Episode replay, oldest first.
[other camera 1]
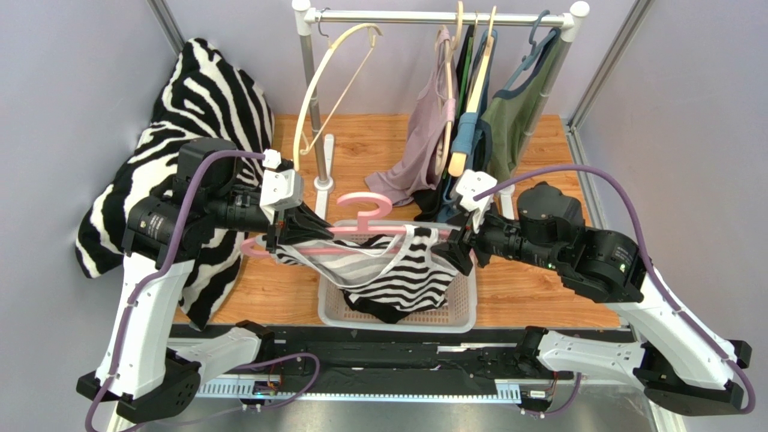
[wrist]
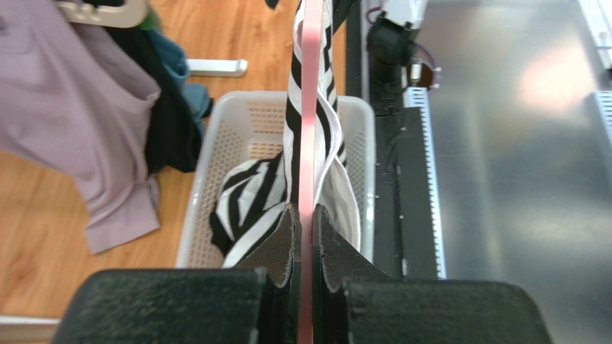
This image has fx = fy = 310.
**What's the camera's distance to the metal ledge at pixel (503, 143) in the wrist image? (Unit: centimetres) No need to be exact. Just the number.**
59

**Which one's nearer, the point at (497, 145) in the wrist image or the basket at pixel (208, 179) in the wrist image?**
basket at pixel (208, 179) in the wrist image

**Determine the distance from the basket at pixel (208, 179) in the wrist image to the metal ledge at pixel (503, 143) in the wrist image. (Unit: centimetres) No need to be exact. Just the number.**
54

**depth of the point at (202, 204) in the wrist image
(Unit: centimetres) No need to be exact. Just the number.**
47

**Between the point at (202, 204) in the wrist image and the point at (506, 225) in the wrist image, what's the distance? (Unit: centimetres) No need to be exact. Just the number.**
51

